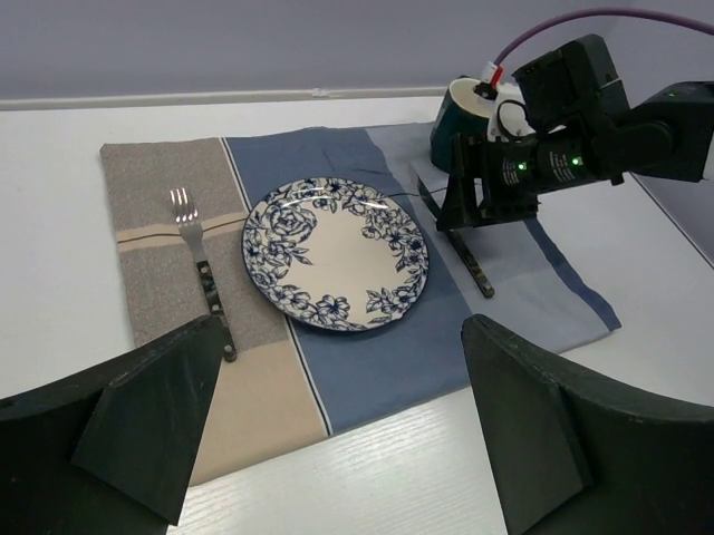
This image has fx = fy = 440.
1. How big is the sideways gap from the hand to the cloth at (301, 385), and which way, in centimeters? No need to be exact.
left 5 cm
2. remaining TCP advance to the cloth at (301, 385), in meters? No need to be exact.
0.10 m
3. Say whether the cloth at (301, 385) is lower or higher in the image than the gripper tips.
lower
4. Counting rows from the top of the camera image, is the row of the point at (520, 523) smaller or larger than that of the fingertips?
larger
